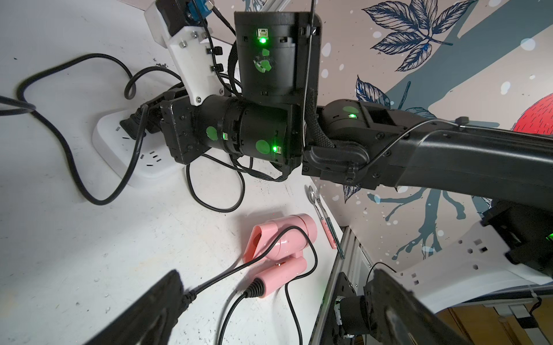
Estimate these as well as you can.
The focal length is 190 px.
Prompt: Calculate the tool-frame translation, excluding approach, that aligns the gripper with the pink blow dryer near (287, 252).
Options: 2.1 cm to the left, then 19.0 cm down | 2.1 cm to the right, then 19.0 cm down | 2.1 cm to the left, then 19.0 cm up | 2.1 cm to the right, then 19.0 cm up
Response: 2.1 cm to the right, then 19.0 cm down

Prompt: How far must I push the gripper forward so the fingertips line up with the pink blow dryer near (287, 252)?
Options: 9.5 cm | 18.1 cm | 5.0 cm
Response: 18.1 cm

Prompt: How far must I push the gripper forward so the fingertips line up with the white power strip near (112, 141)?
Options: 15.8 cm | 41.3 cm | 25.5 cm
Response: 15.8 cm

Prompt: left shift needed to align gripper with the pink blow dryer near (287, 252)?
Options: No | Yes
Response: No

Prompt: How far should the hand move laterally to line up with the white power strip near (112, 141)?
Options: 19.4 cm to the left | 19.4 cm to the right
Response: 19.4 cm to the left

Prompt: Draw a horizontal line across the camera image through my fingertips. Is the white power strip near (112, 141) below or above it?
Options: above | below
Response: above

